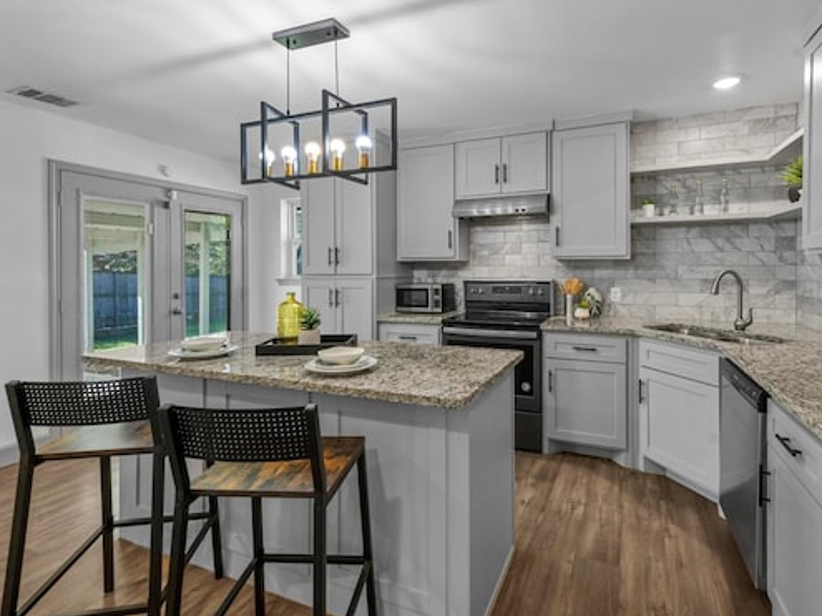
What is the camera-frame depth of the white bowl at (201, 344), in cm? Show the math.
Opposite edges: (180, 346), (227, 341)
Real span parallel to the image plane ≈ 21.5 cm
Span in the image = sqrt((227 - 180)^2 + (346 - 341)^2) = 47 px
Focal length ≈ 470 px
Distance = focal length * real span / span in the image = 470 * 21.5 / 47 = 215.0 cm
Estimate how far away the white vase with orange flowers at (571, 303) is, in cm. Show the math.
Opposite edges: (566, 278), (572, 324)
Real span parallel to the image plane ≈ 35.4 cm
Span in the image = sqrt((572 - 566)^2 + (324 - 278)^2) = 46 px
Distance = focal length * real span / span in the image = 470 * 35.4 / 46 = 361.7 cm
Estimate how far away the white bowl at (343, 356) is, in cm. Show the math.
Opposite edges: (317, 355), (363, 355)
Real span parallel to the image plane ≈ 17.3 cm
Span in the image = 363 - 317 = 46 px
Distance = focal length * real span / span in the image = 470 * 17.3 / 46 = 176.8 cm
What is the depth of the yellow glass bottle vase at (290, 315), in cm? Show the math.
Opposite edges: (293, 291), (286, 339)
Real span parallel to the image plane ≈ 23.3 cm
Span in the image = sqrt((293 - 286)^2 + (339 - 291)^2) = 49 px
Distance = focal length * real span / span in the image = 470 * 23.3 / 49 = 223.5 cm
